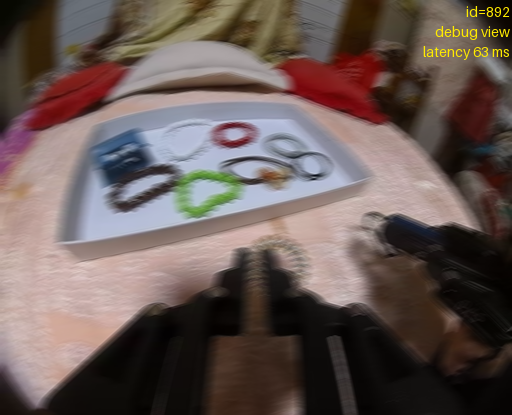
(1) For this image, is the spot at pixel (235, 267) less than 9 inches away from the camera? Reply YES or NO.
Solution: YES
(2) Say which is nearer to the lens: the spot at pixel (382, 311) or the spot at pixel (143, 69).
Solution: the spot at pixel (382, 311)
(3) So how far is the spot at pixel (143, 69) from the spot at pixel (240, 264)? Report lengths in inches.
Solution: ~18.6 inches
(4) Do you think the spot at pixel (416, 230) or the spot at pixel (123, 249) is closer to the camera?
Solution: the spot at pixel (416, 230)
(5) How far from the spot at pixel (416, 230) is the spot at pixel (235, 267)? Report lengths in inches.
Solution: ~5.1 inches
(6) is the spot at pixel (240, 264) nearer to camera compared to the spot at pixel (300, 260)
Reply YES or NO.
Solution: YES
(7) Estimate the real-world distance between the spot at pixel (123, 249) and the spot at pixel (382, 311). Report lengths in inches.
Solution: ~9.1 inches
